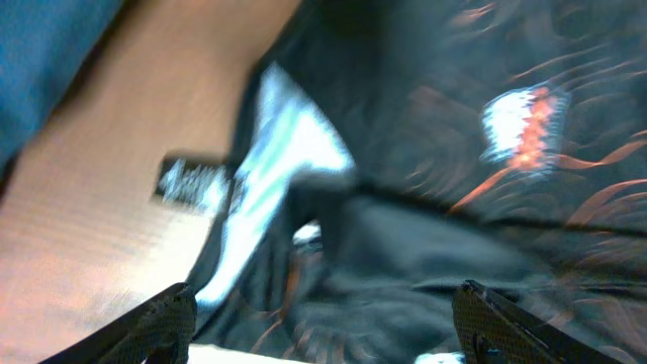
### In order to align with the dark fabric near (x=51, y=29), should the arm translate left or right? Use a full sentence.
In this image, the dark fabric near (x=51, y=29) sits on the gripper's left.

### What distance separates the dark fabric near (x=51, y=29) from the camera? Round it. Use a full sentence.
Measured from the camera, the dark fabric near (x=51, y=29) is 15 cm away.

### Should the arm shift up or down, in the image from its camera, to be aimed at the dark fabric near (x=51, y=29)? Use a full sentence.
From the wrist cam's viewpoint, getting the tool on the dark fabric near (x=51, y=29) means going up.

